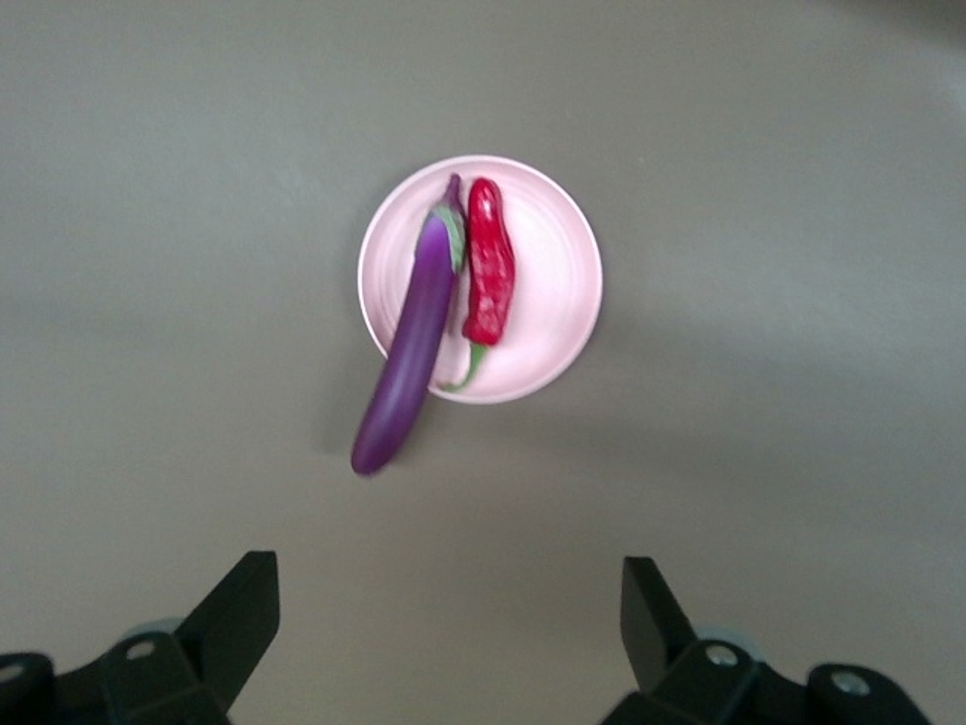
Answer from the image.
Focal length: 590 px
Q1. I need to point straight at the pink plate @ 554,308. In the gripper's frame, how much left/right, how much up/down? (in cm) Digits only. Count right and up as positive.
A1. (+6.7, +8.4)

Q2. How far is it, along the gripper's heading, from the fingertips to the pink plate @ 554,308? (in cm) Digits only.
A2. 34.6

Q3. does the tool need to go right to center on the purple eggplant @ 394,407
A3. No

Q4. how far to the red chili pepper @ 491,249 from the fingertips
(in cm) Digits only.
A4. 33.8

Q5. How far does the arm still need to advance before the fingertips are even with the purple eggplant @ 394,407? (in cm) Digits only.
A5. 28.6

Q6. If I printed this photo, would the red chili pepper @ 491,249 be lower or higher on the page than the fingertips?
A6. Higher

